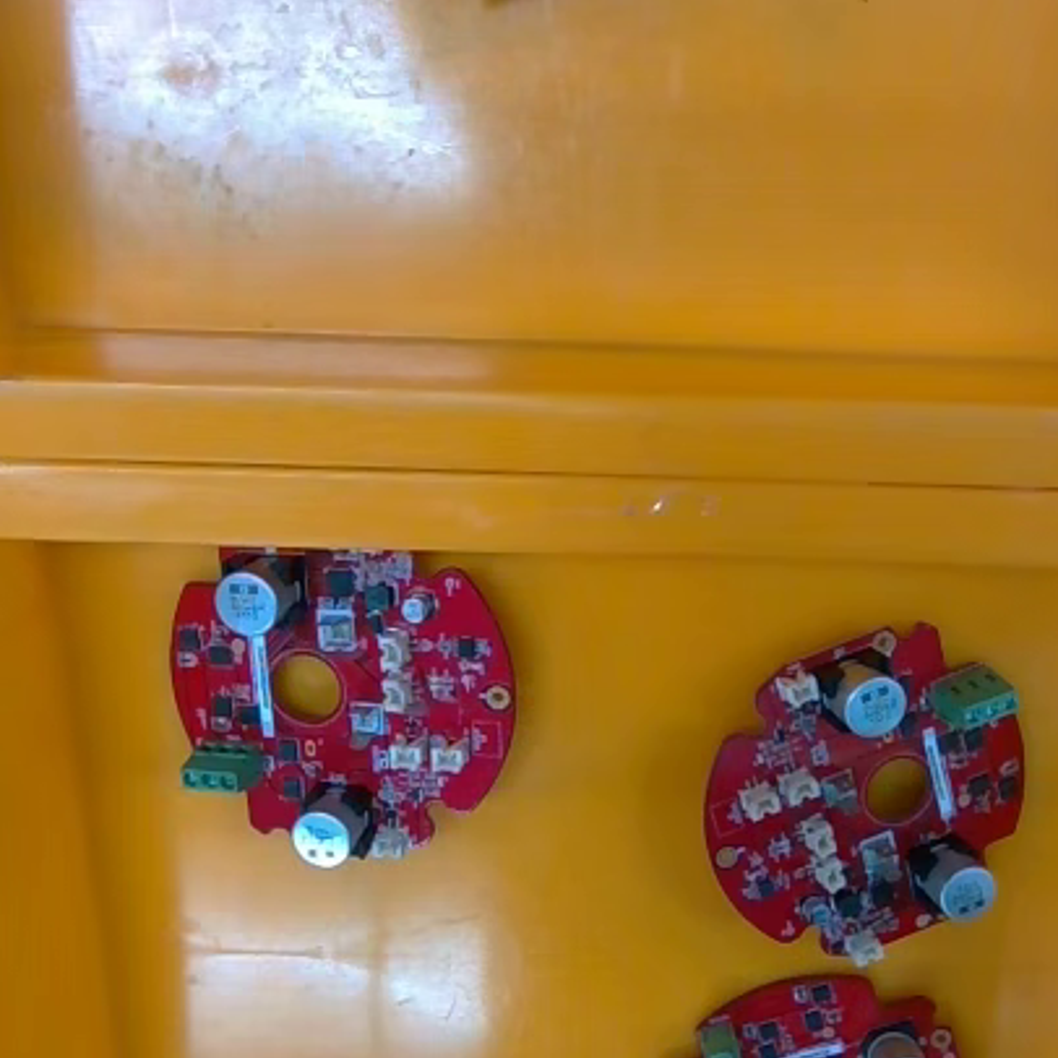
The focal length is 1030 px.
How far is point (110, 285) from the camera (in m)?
0.239
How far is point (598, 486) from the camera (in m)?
0.190
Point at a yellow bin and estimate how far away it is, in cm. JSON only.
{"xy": [902, 225], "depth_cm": 23.6}
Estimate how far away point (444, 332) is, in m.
0.242
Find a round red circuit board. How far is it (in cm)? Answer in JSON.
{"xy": [420, 694], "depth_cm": 25.8}
